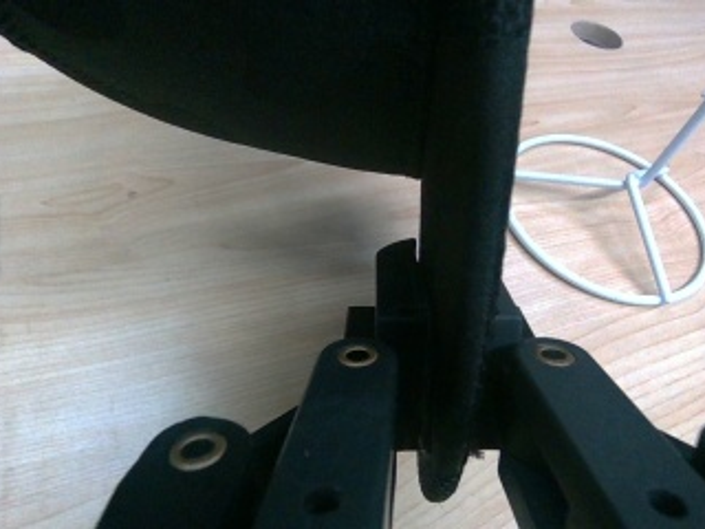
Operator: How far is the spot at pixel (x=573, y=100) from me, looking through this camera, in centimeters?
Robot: 35.8 centimeters
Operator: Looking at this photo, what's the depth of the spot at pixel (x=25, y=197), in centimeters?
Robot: 24.5 centimeters
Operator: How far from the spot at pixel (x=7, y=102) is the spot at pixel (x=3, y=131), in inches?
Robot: 1.0 inches
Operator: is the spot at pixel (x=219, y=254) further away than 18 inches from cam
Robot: no
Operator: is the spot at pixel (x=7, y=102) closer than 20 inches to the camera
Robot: yes
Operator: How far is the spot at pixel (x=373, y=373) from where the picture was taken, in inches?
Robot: 2.8 inches
